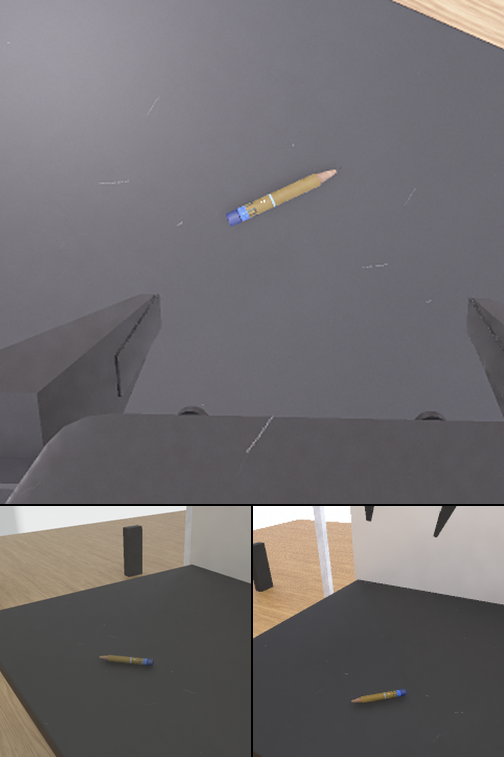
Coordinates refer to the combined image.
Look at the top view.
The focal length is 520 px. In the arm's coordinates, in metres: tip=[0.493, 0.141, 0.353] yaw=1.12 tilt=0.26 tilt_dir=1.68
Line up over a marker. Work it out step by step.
Marker: pixel (279, 197)
Going straight down, the gripper lands at: (233, 194)
Offset right in the picture ~ 0.035 m
Offset up in the picture ~ -0.002 m
Picture right, in the arm's axes = (cos(yaw), sin(yaw)) = (cos(1.12), sin(1.12)) = (0.436, 0.900)
Picture up, in the arm's axes = (-sin(yaw), cos(yaw)) = (-0.900, 0.436)
Move = offset right * picture right + offset up * picture up = 0.035 * (0.436, 0.900) + (-0.002) * (-0.900, 0.436) = (0.017, 0.031) m
New position = tip + move = (0.493, 0.141) + (0.017, 0.031) = (0.510, 0.172) m
Distance to move = sqrt(0.017**2 + 0.031**2) = 0.035 m
Lined up already (within 0.02 m)? 0.035 >= 0.02, so no
